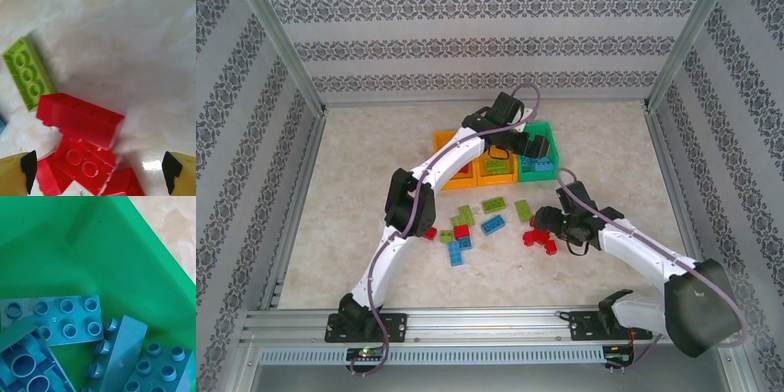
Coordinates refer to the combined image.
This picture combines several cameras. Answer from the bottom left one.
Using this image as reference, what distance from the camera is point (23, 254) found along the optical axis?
0.656 ft

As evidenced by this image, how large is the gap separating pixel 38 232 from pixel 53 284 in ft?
0.13

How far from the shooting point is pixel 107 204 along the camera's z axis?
0.498 feet

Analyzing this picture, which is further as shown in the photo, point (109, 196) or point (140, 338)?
point (140, 338)

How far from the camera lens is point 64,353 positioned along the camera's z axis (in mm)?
194

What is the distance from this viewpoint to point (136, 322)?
0.600ft

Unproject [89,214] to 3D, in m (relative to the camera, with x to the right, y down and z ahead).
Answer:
(-0.005, -0.047, 0.167)

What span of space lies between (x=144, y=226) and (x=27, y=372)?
0.10 metres

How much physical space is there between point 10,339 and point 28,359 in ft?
0.05

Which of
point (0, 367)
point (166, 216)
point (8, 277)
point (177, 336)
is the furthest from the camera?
point (166, 216)

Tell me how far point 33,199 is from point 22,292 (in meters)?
0.06

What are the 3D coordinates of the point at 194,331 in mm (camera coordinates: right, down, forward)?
(57, 22, 158)

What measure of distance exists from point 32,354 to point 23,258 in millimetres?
75

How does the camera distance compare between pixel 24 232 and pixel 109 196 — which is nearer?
pixel 109 196

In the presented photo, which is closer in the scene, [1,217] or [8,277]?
[1,217]

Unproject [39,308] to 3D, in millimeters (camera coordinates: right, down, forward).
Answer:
(-36, 9, 178)

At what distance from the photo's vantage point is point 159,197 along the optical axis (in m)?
0.26

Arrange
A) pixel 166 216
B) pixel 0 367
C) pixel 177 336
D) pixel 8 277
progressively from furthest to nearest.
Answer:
1. pixel 166 216
2. pixel 8 277
3. pixel 177 336
4. pixel 0 367

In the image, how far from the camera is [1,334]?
15.6 centimetres

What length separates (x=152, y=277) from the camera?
0.16 m

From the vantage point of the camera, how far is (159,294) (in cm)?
16.0

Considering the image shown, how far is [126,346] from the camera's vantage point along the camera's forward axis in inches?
6.90

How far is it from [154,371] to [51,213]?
0.412ft
